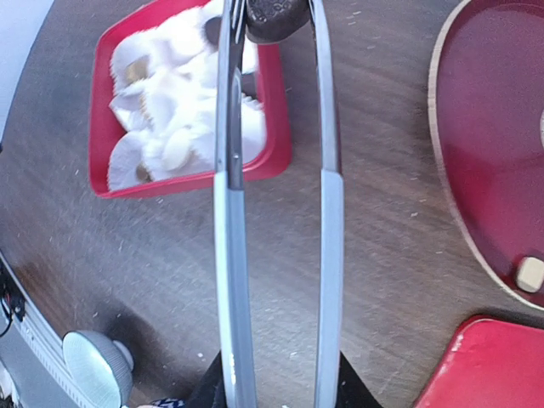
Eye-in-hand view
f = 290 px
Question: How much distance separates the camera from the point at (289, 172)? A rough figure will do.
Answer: 24 centimeters.

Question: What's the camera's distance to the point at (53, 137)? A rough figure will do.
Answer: 35 centimeters.

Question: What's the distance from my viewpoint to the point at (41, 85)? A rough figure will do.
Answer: 37 centimeters.

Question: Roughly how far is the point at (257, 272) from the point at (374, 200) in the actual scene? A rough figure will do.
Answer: 12 centimeters.

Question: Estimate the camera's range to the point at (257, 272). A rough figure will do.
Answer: 25 centimeters.

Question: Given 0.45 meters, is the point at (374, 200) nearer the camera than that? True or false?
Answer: True.

